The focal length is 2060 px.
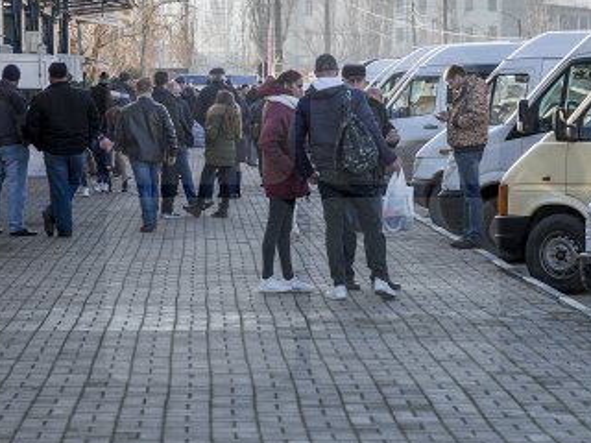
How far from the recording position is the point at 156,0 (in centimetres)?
7890

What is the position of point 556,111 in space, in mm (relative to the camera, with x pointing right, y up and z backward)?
(2096, 881, -16513)

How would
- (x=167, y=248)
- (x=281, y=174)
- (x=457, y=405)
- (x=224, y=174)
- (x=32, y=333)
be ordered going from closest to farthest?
(x=457, y=405) < (x=32, y=333) < (x=281, y=174) < (x=167, y=248) < (x=224, y=174)

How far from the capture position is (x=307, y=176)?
49.3 ft

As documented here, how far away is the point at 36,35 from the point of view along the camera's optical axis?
45.5 m

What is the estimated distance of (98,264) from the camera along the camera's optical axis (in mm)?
18061

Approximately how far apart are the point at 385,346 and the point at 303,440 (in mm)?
3381

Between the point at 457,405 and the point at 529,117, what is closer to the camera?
the point at 457,405

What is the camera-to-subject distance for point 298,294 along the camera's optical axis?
15267 millimetres

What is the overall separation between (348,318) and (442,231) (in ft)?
25.9

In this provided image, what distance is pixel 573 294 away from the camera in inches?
655

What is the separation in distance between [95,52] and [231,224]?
156 feet

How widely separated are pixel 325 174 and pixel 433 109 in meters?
15.3

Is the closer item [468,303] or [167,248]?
[468,303]

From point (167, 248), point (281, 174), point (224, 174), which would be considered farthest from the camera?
point (224, 174)

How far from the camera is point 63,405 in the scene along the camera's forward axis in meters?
9.81

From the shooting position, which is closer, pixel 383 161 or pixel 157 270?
pixel 383 161

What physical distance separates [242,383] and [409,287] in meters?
5.37

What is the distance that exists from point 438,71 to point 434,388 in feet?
64.6

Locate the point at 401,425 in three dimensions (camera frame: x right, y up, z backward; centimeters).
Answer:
(47, -91, -922)

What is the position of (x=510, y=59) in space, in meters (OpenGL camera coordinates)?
(2.48, 1.86, -23.69)

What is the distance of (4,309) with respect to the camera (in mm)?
14190

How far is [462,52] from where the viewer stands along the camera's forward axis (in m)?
30.1
